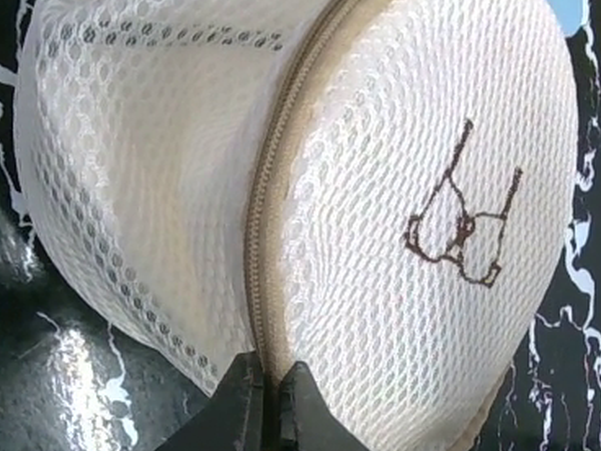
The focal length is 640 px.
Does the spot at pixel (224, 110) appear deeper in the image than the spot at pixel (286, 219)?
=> yes
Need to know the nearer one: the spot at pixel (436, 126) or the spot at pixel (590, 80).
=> spot at pixel (436, 126)
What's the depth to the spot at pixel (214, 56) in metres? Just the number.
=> 0.160
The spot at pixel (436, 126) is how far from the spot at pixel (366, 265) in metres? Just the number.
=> 0.038
